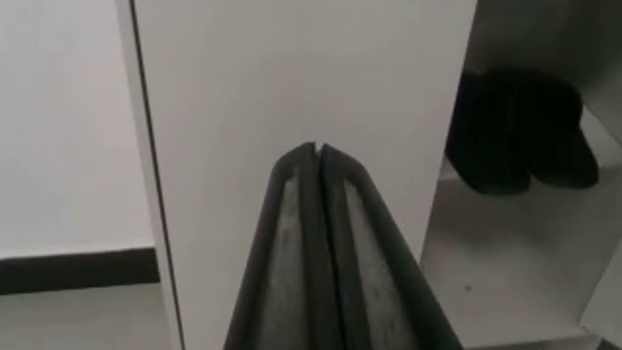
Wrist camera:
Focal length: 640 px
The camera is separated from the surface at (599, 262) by 787 millimeters.
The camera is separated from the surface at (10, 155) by 824 millimeters.
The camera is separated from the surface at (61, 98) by 786 millimeters.
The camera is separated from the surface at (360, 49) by 490 millimeters.
